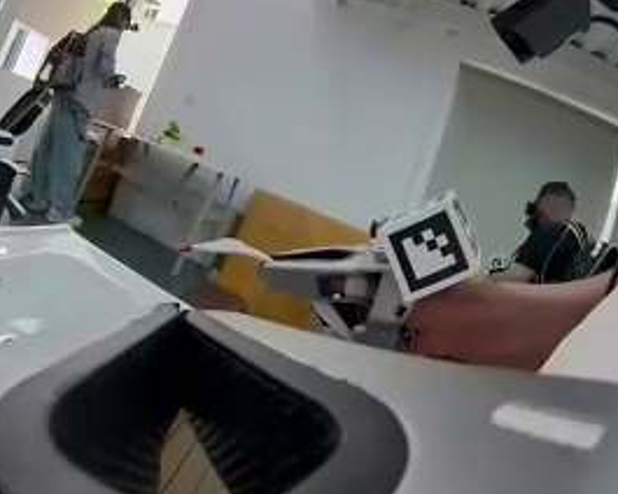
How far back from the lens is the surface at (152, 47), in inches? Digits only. 114.6
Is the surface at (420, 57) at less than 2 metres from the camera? No.
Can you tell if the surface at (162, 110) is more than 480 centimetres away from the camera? No.
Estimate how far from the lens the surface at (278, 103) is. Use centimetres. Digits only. 273.6
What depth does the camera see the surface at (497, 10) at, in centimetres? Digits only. 247.2
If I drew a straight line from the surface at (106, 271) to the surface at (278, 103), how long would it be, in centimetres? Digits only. 237.8
